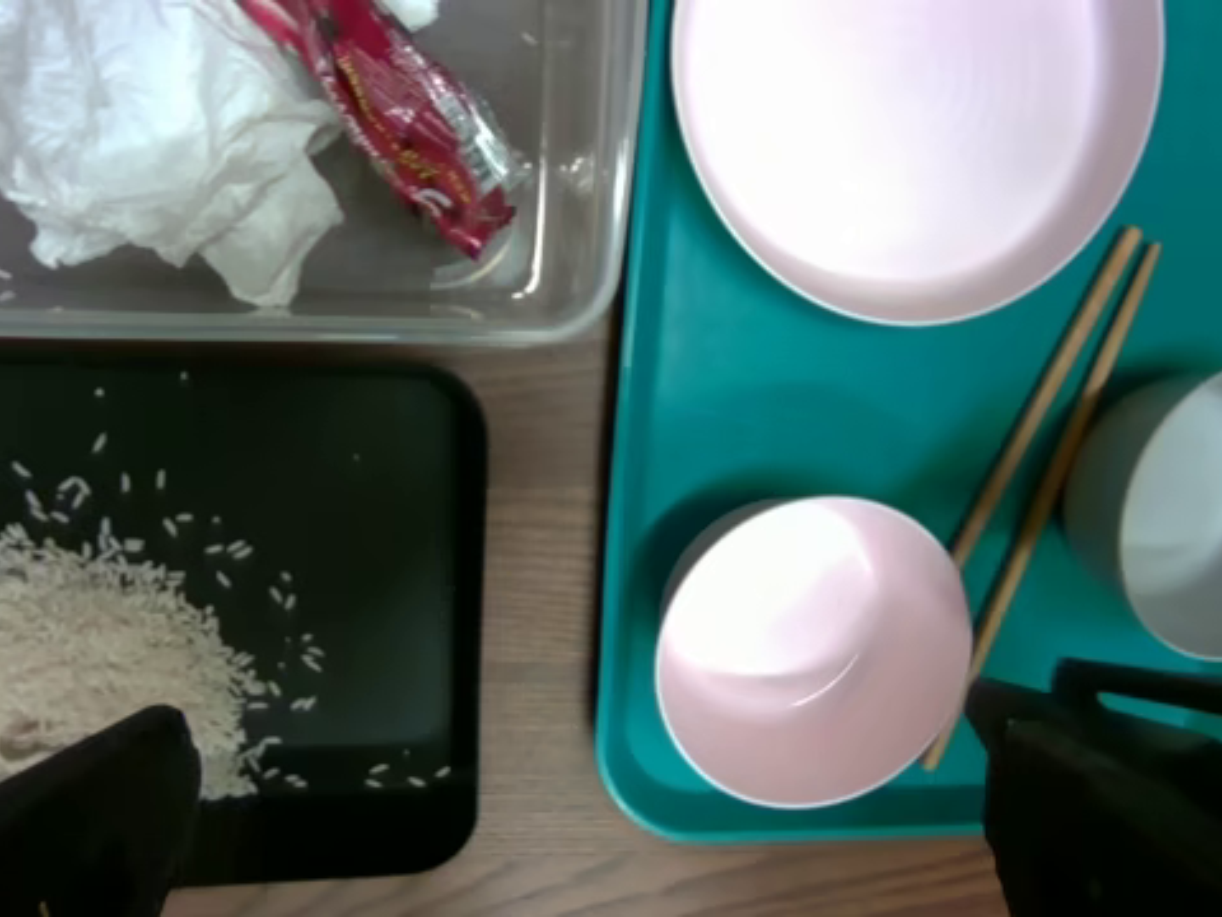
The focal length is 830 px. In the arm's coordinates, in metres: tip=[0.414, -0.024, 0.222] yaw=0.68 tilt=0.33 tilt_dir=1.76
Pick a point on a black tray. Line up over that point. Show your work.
Black tray: pixel (324, 454)
Going straight down, the gripper lands at: (496, 454)
Error right in the image ≈ -0.063 m
Error up in the image ≈ 0.000 m
Image right, in the arm's axes = (cos(yaw), sin(yaw)) = (cos(0.68), sin(0.68)) = (0.778, 0.629)
Image up, in the arm's axes = (-sin(yaw), cos(yaw)) = (-0.629, 0.778)
Move = error right × image right + error up × image up = -0.063 × (0.778, 0.629) + 0.000 × (-0.629, 0.778) = (-0.049, -0.040) m
Target = tip + move = (0.414, -0.024) + (-0.049, -0.040) = (0.365, -0.064) m
Length of the move = √((-0.049)² + (-0.040)²) = 0.063 m
Lined up before the move (within 0.02 m)? 0.063 ≥ 0.02, so no
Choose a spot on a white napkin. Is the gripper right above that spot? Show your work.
White napkin: pixel (131, 113)
Going straight down, the gripper lands at: (496, 454)
Error right in the image ≈ -0.104 m
Error up in the image ≈ 0.106 m
Image right, in the arm's axes = (cos(yaw), sin(yaw)) = (cos(0.68), sin(0.68)) = (0.778, 0.629)
Image up, in the arm's axes = (-sin(yaw), cos(yaw)) = (-0.629, 0.778)
Move = error right × image right + error up × image up = -0.104 × (0.778, 0.629) + 0.106 × (-0.629, 0.778) = (-0.148, 0.017) m
Target = tip + move = (0.414, -0.024) + (-0.148, 0.017) = (0.266, -0.007) m
Length of the move = √((-0.148)² + 0.017²) = 0.149 m
Lined up (within 0.02 m)? 0.149 ≥ 0.02, so no
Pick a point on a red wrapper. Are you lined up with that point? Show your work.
Red wrapper: pixel (421, 126)
Going straight down, the gripper lands at: (496, 454)
Error right in the image ≈ -0.025 m
Error up in the image ≈ 0.111 m
Image right, in the arm's axes = (cos(yaw), sin(yaw)) = (cos(0.68), sin(0.68)) = (0.778, 0.629)
Image up, in the arm's axes = (-sin(yaw), cos(yaw)) = (-0.629, 0.778)
Move = error right × image right + error up × image up = -0.025 × (0.778, 0.629) + 0.111 × (-0.629, 0.778) = (-0.089, 0.071) m
Target = tip + move = (0.414, -0.024) + (-0.089, 0.071) = (0.325, 0.047) m
Length of the move = √((-0.089)² + 0.071²) = 0.114 m
Lined up (within 0.02 m)? 0.114 ≥ 0.02, so no
